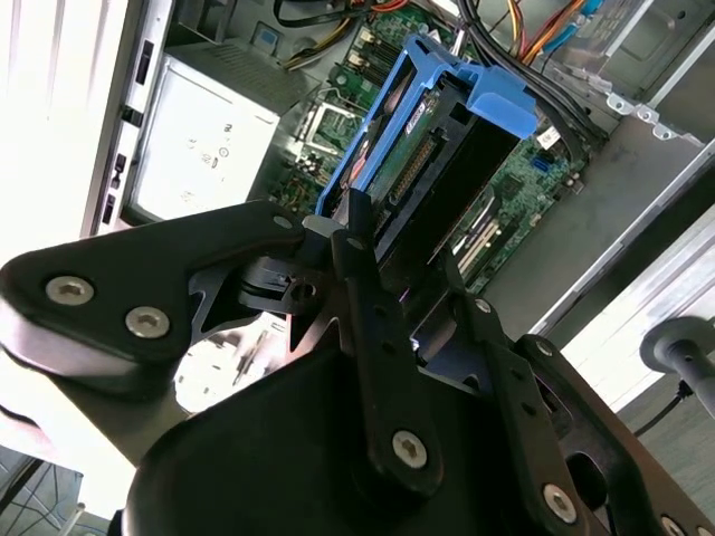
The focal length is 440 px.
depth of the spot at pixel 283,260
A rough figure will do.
Roughly 4 in from the viewpoint.
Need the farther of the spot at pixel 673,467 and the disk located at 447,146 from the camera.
I'd go with the spot at pixel 673,467.
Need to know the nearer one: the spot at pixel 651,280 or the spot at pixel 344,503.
The closer one is the spot at pixel 344,503.
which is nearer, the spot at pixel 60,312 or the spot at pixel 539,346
The closer one is the spot at pixel 60,312.
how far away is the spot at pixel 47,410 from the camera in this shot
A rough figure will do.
The camera is 3 in from the spot at pixel 47,410.
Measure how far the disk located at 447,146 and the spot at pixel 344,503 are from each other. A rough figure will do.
It comes to 4 in.
